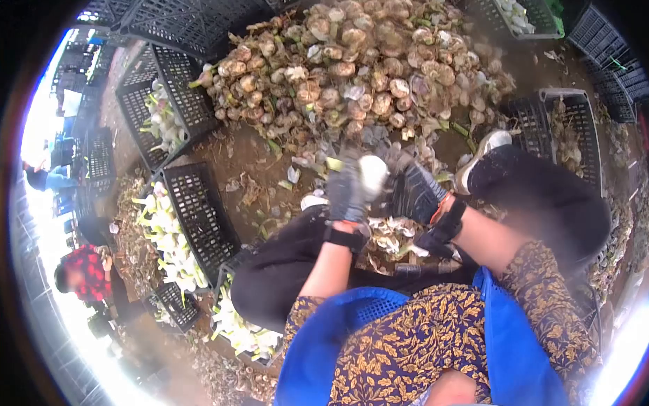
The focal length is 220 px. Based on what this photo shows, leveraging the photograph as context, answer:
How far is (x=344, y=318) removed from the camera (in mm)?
288

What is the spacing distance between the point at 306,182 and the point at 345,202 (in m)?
0.36

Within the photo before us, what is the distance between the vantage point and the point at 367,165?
33.0 centimetres

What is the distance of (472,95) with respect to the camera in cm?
44.5

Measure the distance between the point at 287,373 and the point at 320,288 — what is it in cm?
14.1

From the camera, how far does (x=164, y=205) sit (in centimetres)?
58.2

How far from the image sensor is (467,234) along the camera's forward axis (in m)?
0.26

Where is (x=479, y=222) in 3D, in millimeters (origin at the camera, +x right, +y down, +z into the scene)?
(221, 26, 249)

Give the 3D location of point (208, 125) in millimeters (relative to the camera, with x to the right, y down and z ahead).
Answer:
(-405, -268, 633)

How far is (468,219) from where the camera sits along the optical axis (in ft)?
0.85

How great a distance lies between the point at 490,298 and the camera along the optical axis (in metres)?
0.17

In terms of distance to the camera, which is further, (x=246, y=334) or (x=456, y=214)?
(x=246, y=334)

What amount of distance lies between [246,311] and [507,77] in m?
0.88

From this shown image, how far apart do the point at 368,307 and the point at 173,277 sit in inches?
30.03

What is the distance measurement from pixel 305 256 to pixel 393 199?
0.608 feet

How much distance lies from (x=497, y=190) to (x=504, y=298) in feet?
1.09

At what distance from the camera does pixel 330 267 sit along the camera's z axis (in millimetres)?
311

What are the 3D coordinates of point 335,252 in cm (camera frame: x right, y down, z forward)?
(1.5, 7.3, 31.5)

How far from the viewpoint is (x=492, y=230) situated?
9.38 inches
